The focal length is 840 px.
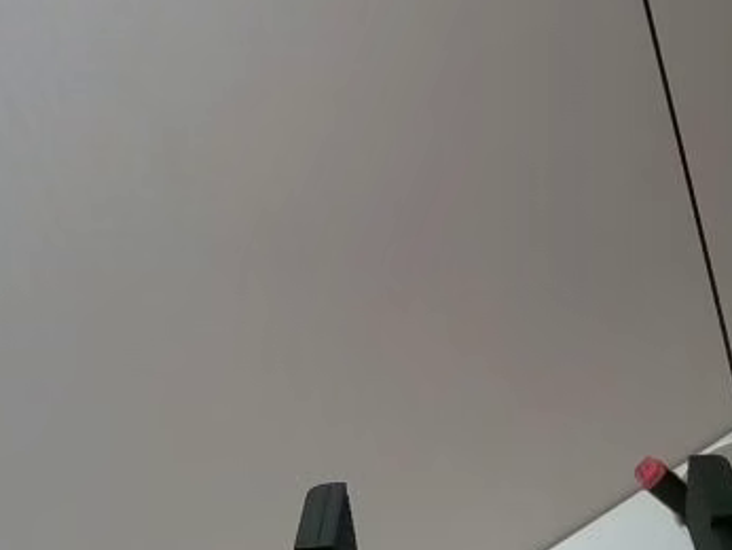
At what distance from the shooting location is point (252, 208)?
452 millimetres

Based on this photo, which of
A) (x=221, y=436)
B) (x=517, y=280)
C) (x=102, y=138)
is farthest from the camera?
(x=517, y=280)

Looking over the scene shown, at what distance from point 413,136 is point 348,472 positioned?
0.200 meters

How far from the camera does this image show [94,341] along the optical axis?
1.424 feet

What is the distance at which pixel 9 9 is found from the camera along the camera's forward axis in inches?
15.47

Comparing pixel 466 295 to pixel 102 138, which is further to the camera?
pixel 466 295

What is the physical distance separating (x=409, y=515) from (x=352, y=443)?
65 millimetres

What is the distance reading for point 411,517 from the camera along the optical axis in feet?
1.716

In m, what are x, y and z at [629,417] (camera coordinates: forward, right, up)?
(0.571, 0.184, -0.100)

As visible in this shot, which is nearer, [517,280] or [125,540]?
[125,540]

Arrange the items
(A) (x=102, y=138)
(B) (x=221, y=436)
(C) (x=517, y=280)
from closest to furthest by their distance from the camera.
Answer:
(A) (x=102, y=138) → (B) (x=221, y=436) → (C) (x=517, y=280)

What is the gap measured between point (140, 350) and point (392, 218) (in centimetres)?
15.0

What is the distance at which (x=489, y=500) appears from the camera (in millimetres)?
542

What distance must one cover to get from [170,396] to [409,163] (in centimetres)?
17.9

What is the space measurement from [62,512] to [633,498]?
0.362 meters

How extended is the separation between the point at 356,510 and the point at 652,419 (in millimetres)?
223

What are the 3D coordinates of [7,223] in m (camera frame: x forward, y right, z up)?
(0.410, -0.164, 0.025)

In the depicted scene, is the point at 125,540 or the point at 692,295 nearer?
the point at 125,540

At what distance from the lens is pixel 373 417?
0.501m

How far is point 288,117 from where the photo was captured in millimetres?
449

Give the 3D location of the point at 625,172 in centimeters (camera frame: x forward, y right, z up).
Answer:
(53.2, 17.1, 6.8)

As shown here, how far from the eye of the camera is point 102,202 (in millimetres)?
423

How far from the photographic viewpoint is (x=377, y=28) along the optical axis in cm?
45.7
